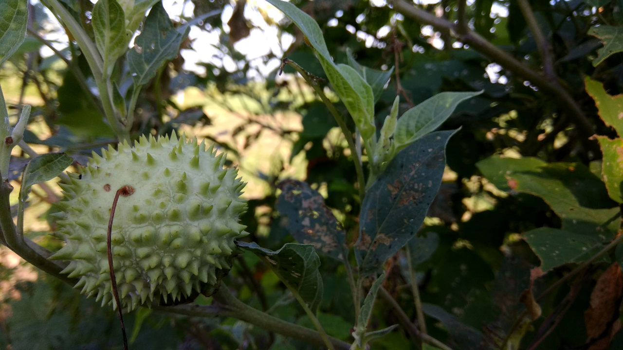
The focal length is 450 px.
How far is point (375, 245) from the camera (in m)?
0.122
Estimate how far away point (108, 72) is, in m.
0.113
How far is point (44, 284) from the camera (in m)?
0.159
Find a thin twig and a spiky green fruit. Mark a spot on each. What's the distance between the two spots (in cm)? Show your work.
Thin twig: pixel (338, 121), depth: about 11.6 cm
Spiky green fruit: pixel (152, 221), depth: about 10.1 cm
Difference in the image plane: about 4.9 cm
Depth difference = 11.6 - 10.1 = 1.5 cm
Total distance = sqrt(difference in the image plane^2 + depth difference^2) = sqrt(4.9^2 + 1.5^2) = 5.1 cm
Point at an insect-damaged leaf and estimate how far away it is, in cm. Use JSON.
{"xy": [400, 200], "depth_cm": 12.0}
